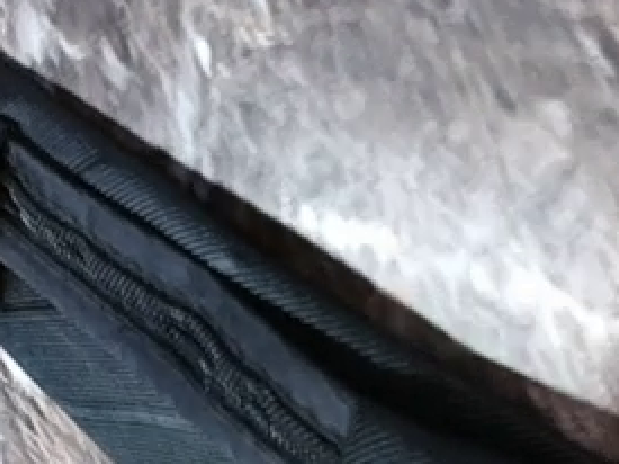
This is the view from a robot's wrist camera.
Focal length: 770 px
[request] Estimate the distance from the camera to the surface at [608, 345]. (Unit: inches)
[reply] Its depth is about 2.7 inches.
[request] Depth to the surface at [329, 300], please. (Unit: inches)
[reply] About 3.5 inches from the camera.
[request] Okay, the surface at [500, 165] versus the surface at [127, 444]: which one's closer to the camera?
[reply] The surface at [500, 165] is closer to the camera.
[request] Work out whether the surface at [505, 206] or the surface at [70, 172] is the more distant one.
[reply] The surface at [70, 172] lies farther out.
[request] What depth would a depth sensor at the camera report for the surface at [131, 25]? (Unit: inches)
[reply] Its depth is about 3.9 inches.
[request] How distant is the surface at [127, 444] from the surface at [500, 165]? (Unit: inches)
[reply] I get 3.5 inches.
